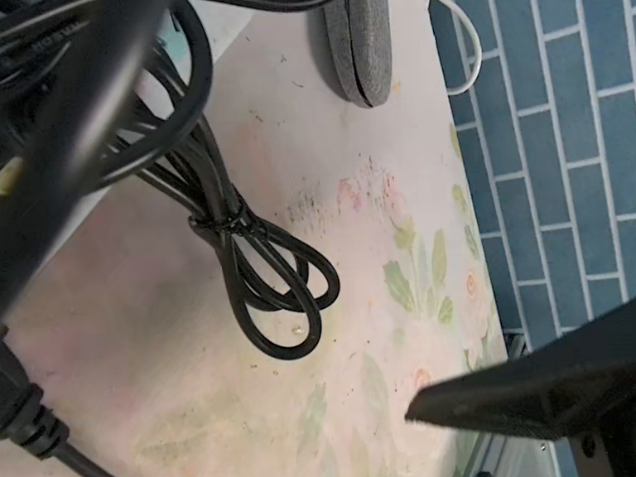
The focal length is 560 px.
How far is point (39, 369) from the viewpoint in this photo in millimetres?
201

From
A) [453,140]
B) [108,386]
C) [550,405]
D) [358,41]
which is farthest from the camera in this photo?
[453,140]

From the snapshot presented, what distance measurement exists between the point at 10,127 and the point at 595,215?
0.585m

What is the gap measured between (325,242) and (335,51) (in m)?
0.113

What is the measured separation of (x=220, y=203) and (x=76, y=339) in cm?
7.1

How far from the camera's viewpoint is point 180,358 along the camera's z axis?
0.810ft

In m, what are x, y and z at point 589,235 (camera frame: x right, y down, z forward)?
(0.314, -0.002, 0.600)

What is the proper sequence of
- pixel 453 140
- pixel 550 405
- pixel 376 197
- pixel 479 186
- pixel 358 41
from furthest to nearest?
pixel 479 186, pixel 453 140, pixel 376 197, pixel 358 41, pixel 550 405

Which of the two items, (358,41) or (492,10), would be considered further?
(492,10)

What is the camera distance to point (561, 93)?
551 millimetres

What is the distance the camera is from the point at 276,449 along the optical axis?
0.940ft

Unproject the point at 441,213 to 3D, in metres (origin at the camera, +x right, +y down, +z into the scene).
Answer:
(0.115, -0.021, 0.497)

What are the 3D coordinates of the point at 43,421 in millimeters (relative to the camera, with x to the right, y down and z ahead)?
(-79, 51, 180)

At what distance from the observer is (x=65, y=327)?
20.9 centimetres

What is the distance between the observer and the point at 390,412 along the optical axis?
380 mm

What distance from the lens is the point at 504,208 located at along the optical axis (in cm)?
63.6

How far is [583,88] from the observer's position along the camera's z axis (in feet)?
1.764

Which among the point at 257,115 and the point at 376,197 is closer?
the point at 257,115

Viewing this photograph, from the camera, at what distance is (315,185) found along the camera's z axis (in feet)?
1.112

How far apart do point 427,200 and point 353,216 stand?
12.6 cm

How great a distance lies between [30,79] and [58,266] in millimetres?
79

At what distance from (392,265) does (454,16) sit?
298 mm

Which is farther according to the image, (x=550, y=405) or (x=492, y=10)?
(x=492, y=10)
